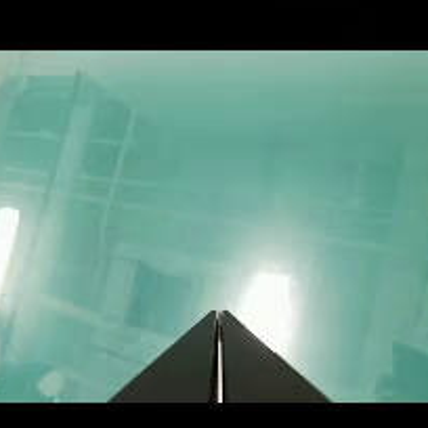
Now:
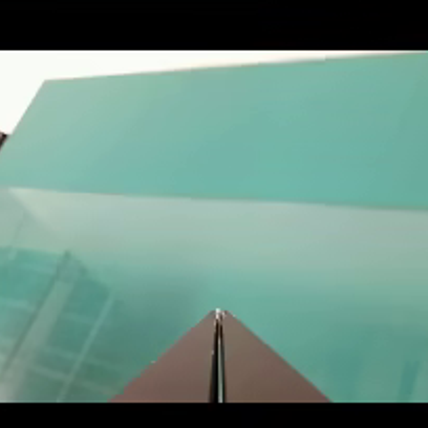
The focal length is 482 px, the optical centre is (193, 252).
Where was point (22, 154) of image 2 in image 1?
out of view
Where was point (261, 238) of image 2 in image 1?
out of view
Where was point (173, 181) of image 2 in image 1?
out of view
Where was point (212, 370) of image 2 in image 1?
on the gripper
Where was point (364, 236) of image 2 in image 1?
out of view
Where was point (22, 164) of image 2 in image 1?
out of view
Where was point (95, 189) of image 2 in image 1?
out of view
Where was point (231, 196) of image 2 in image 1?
out of view
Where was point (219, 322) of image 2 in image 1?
on the gripper
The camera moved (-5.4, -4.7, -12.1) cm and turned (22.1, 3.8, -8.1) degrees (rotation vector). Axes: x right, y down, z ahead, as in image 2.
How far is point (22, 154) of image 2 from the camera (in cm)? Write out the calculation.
Match in image 1: out of view, so can't triangulate
Estimated depth: about 97.2 cm
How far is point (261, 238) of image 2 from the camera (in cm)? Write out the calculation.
Match in image 1: out of view, so can't triangulate
Estimated depth: about 65.9 cm
